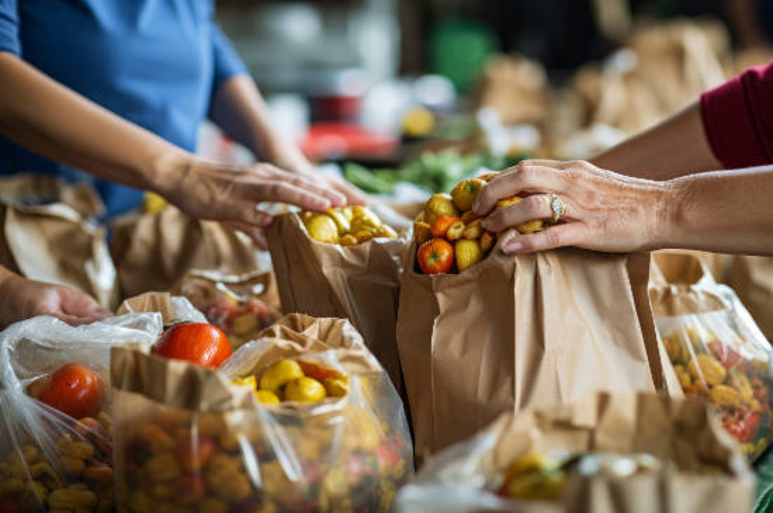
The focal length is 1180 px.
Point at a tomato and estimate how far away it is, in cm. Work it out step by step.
Pixel: (194, 345)
Endpoints: (156, 342), (232, 350)
Apparent size = √((232 - 156)² + (350 - 342)²) = 76 px
Real size ≈ 7.1 cm
Distance from the camera = focal length × real size / apparent size = 1180 × 7.1 / 76 = 110.2 cm
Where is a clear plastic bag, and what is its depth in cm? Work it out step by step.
Pixel: (259, 436)
Endpoints: (118, 436), (405, 425)
Apparent size = √((405 - 118)² + (436 - 425)²) = 287 px
Real size ≈ 23.4 cm
Distance from the camera = focal length × real size / apparent size = 1180 × 23.4 / 287 = 96.2 cm
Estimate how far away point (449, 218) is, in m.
1.125
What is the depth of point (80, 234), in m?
1.522
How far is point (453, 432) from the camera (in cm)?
107.2
